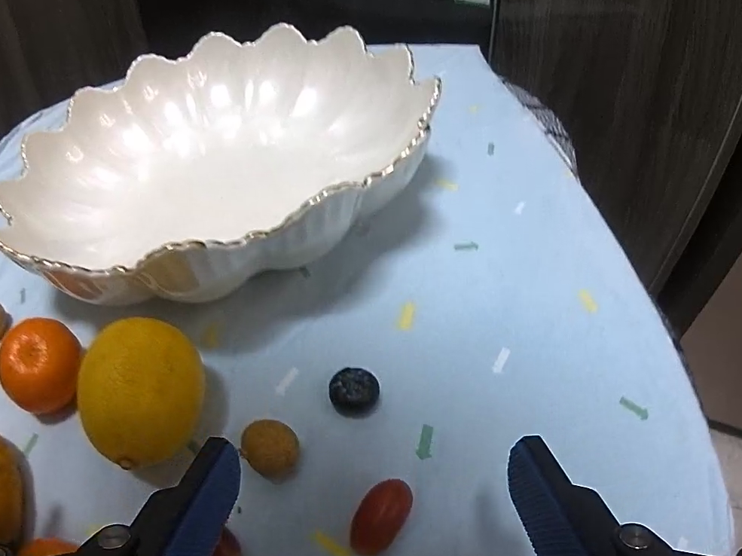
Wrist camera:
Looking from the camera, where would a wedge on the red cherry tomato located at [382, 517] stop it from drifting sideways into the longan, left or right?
left

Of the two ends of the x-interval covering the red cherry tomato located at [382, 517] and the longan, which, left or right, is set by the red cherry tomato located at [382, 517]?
right

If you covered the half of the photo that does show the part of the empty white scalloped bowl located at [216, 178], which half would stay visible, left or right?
right

